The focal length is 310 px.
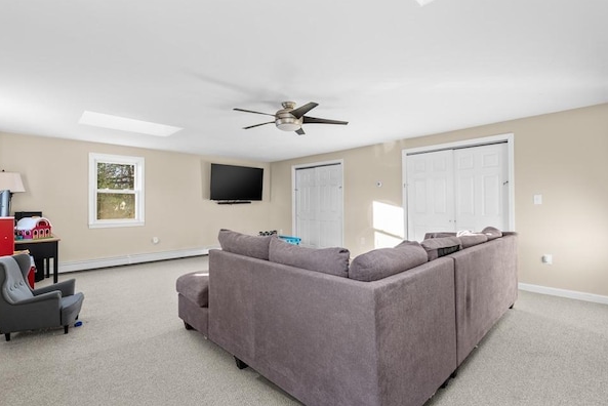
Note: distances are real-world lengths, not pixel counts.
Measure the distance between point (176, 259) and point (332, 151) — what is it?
3.93 m

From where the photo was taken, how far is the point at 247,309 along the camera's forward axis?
2.04m

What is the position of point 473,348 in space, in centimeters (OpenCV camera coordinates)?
(127, 109, 231)

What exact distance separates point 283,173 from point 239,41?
5592mm

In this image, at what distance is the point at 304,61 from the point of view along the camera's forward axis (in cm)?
244

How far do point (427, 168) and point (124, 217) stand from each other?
5.54 m

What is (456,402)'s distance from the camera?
1.82 meters

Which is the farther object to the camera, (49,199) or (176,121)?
(49,199)

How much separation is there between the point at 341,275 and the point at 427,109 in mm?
2826

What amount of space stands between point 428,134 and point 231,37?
3786 mm

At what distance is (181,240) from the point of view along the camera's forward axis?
6.45 m

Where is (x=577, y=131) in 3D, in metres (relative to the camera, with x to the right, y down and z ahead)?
(3.25, -0.85, 3.67)

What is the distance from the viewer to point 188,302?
8.99ft

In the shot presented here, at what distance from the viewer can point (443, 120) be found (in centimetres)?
412

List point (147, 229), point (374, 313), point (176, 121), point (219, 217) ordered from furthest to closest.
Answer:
point (219, 217) → point (147, 229) → point (176, 121) → point (374, 313)

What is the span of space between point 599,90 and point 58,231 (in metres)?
7.44

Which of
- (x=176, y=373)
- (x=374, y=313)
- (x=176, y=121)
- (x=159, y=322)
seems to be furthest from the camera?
(x=176, y=121)

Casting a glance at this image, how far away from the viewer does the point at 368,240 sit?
5.91 metres

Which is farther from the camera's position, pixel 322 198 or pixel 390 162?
pixel 322 198

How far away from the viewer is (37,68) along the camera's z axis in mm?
2475

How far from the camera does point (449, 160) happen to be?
4798 millimetres

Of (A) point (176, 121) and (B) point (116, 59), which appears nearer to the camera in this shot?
(B) point (116, 59)

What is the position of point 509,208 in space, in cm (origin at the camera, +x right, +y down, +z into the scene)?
(278, 8, 419)
